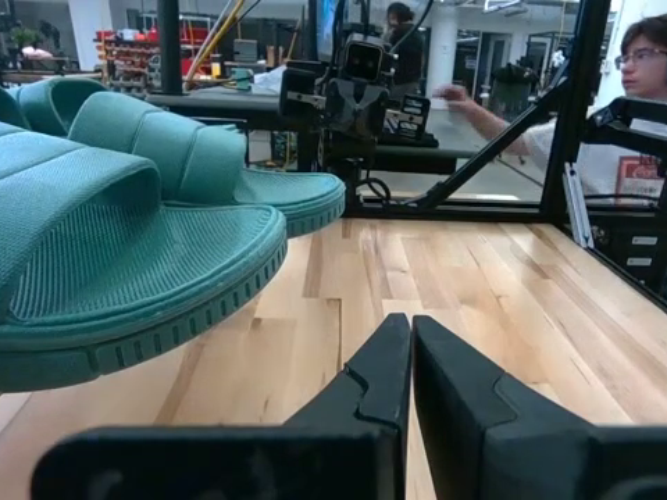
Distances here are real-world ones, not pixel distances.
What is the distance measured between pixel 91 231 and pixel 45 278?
0.039 m

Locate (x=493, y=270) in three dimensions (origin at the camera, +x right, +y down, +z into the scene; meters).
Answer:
(0.241, 0.030, 0.659)

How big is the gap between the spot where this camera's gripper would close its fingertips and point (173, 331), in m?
0.079

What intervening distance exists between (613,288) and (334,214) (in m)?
0.535

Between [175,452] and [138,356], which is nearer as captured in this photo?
[175,452]

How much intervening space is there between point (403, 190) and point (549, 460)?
91.7cm

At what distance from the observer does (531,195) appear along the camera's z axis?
3.173ft

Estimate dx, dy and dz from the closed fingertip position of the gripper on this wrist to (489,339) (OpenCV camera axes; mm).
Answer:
(154, 79, 376)

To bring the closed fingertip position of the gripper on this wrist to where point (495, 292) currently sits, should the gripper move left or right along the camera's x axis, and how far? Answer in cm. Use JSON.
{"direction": "right", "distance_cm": 20.1}

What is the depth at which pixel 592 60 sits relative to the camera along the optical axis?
30.96 inches

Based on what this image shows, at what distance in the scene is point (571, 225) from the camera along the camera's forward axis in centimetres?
81.9

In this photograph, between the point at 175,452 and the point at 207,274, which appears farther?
the point at 207,274

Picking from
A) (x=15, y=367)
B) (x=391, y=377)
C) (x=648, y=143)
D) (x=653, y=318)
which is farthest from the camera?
(x=648, y=143)

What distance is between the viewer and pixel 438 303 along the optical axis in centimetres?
55.9

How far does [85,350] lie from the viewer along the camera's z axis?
13.5 centimetres

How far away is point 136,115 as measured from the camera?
23.7 cm

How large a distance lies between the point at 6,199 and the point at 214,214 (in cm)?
8.6

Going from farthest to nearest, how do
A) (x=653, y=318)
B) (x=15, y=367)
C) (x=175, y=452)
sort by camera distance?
(x=653, y=318) → (x=15, y=367) → (x=175, y=452)

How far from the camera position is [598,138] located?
0.887 m

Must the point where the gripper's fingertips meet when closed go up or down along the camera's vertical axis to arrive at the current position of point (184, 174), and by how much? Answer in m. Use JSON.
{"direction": "up", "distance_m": 0.058}

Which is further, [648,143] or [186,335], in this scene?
[648,143]

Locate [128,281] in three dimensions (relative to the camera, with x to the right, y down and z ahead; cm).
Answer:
(-7.0, 1.1, 16.0)

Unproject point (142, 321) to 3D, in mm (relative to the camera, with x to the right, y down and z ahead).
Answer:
(-57, 22, 139)

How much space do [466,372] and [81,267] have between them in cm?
14.1

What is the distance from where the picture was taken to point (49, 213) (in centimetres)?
14.7

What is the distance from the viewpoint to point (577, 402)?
39.4 centimetres

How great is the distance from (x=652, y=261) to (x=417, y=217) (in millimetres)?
554
